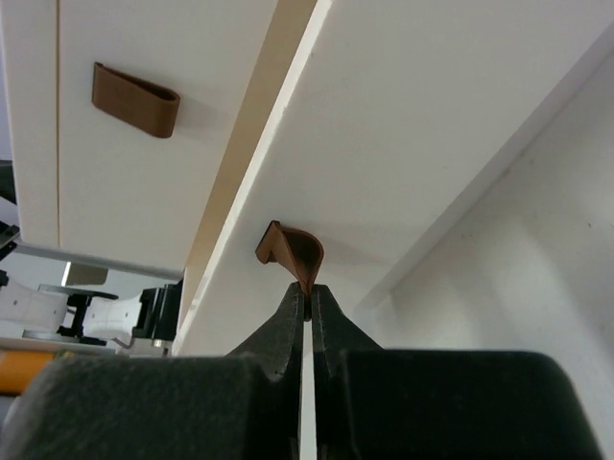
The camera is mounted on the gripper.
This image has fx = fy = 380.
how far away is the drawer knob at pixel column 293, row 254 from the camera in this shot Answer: 15.0 cm
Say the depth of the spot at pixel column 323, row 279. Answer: 19.4 cm
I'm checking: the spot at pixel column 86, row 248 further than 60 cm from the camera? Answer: no
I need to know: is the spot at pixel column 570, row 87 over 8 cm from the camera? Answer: yes
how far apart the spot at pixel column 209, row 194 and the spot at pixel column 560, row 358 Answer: 19.4 cm
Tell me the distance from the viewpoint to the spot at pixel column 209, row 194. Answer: 21.7 cm
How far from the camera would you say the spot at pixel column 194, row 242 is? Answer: 24.7 cm
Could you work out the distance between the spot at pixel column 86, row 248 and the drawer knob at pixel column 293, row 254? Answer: 16.6 cm
